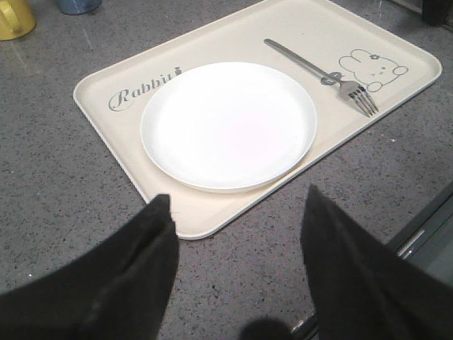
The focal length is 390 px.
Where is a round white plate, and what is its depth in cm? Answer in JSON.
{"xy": [229, 126], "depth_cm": 41.4}
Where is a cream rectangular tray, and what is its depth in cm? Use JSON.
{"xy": [339, 41], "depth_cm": 51.3}
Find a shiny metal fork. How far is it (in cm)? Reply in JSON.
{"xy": [350, 88], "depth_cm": 43.1}
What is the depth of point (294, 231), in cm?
33.3
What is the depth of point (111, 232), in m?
0.340
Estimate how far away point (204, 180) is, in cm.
36.6
